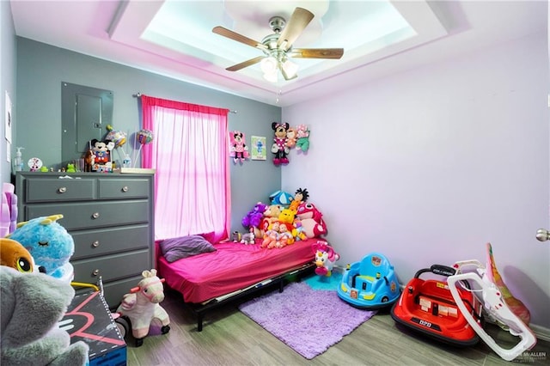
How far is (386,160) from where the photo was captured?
3.04m

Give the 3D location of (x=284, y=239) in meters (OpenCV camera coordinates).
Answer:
(0.12, 0.72, 3.25)

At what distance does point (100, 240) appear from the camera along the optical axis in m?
2.16

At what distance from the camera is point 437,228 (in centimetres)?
267

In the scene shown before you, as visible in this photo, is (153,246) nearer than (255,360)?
No

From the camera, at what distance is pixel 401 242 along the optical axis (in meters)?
2.93

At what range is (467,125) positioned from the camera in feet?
8.13

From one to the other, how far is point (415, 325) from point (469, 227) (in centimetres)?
112

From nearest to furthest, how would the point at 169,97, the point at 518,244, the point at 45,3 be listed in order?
the point at 45,3 → the point at 518,244 → the point at 169,97

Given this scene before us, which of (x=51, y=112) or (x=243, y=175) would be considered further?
(x=243, y=175)

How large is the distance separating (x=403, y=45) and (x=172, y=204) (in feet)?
9.52

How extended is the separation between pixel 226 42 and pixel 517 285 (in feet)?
11.7

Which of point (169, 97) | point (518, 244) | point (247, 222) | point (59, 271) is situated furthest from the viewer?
point (247, 222)

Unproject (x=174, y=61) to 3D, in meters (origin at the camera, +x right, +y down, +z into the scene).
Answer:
(-1.01, -1.22, 2.55)

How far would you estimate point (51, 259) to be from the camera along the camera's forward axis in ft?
3.82

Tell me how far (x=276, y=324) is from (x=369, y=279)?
1.15 meters

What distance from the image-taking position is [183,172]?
312cm

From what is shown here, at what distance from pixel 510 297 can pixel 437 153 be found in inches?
54.9

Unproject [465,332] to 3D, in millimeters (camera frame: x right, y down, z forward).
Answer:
(1465, 1154, 1959)

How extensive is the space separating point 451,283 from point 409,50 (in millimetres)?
2054

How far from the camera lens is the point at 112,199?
2.24m

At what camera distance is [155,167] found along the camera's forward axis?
114 inches

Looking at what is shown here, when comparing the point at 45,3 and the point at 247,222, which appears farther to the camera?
the point at 247,222
